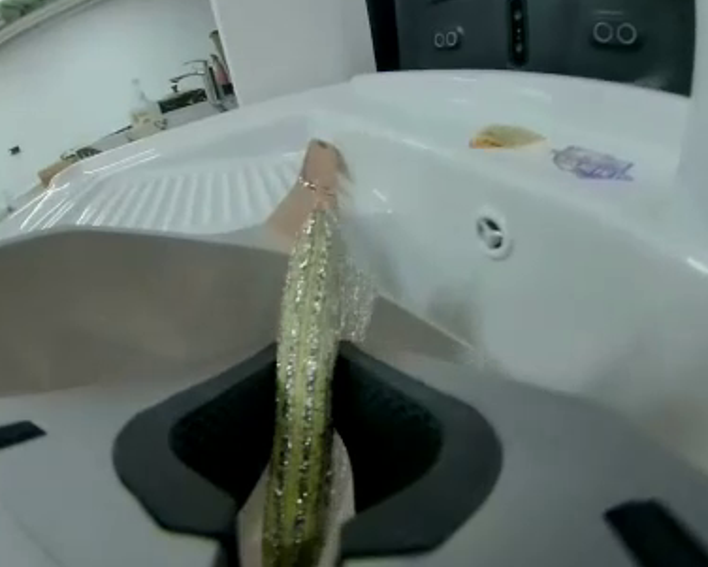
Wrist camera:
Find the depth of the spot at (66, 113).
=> 82.3 in.
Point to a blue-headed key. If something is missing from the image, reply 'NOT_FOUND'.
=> NOT_FOUND
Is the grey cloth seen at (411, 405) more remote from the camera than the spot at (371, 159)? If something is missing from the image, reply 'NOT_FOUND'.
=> NOT_FOUND
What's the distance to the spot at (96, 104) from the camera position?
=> 87.5 in.
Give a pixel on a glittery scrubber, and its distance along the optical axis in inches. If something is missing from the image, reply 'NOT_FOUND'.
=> (307, 274), 3.9 in
